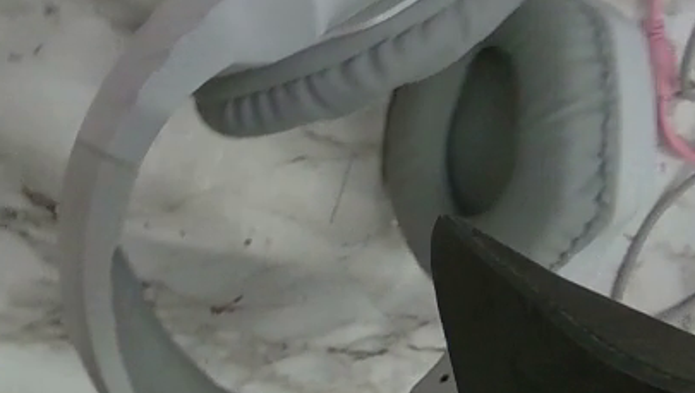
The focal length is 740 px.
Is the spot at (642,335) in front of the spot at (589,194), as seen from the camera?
Yes.
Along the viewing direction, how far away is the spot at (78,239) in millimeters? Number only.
182
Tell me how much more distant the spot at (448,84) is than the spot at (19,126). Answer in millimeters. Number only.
38
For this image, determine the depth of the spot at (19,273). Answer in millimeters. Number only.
266
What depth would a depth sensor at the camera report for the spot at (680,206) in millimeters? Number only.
393
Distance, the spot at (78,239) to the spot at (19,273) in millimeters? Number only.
102
